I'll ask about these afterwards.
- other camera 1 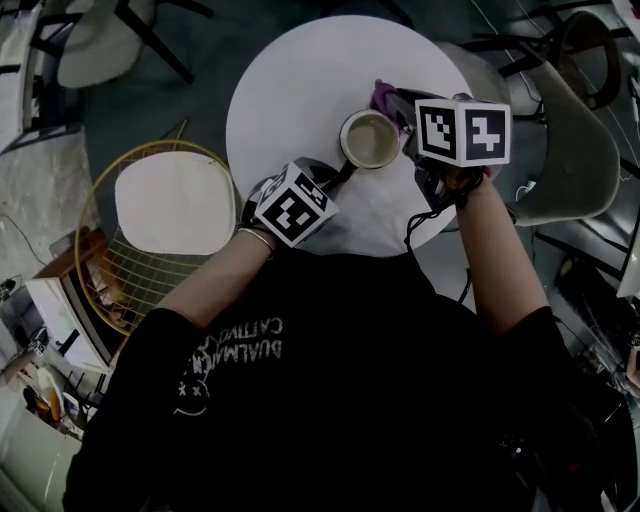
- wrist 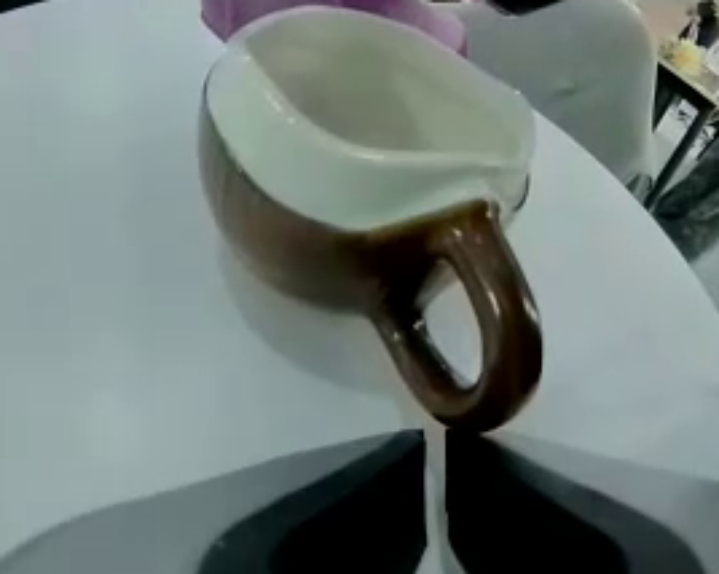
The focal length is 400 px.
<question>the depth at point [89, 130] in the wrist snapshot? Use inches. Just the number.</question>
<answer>6.2</answer>
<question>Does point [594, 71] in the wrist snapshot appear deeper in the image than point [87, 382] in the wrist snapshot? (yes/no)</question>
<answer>yes</answer>
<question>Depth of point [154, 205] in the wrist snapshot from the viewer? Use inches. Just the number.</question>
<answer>5.8</answer>
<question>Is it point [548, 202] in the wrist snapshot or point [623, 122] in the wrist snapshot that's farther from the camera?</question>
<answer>point [623, 122] in the wrist snapshot</answer>
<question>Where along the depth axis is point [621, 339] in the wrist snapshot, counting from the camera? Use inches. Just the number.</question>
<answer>7.2</answer>
